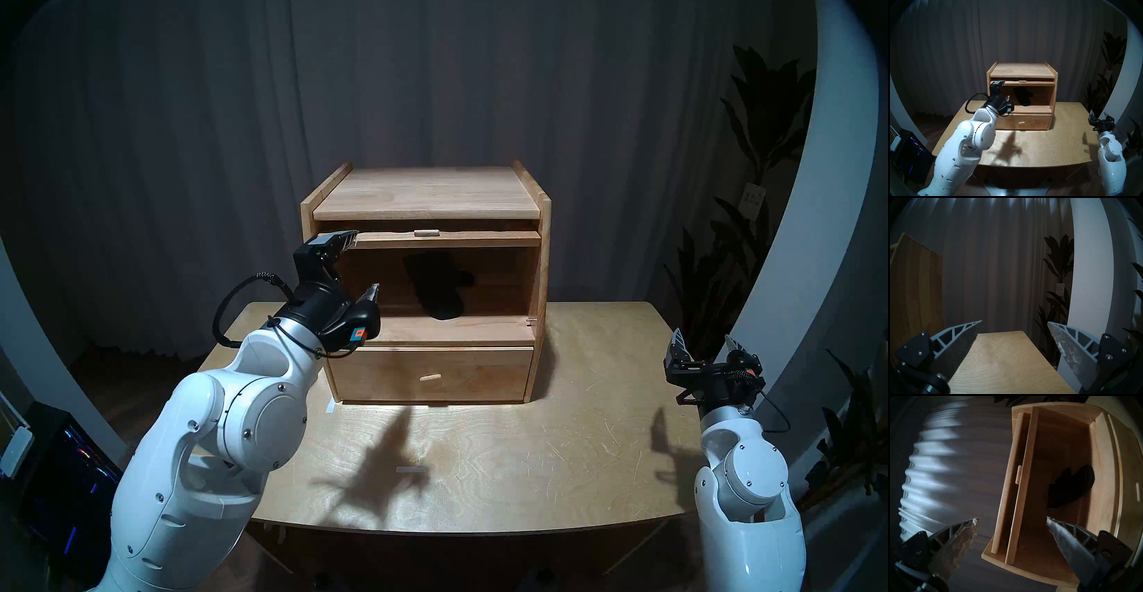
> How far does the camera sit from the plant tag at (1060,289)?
91.8 cm
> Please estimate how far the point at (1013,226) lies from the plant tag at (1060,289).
84.5 cm
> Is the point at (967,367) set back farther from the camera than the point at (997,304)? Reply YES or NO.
NO
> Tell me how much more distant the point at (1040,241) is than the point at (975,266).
17.7 cm
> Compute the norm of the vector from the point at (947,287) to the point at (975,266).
35.2 cm
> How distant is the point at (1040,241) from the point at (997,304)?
90.8 cm
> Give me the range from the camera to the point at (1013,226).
99.6 cm
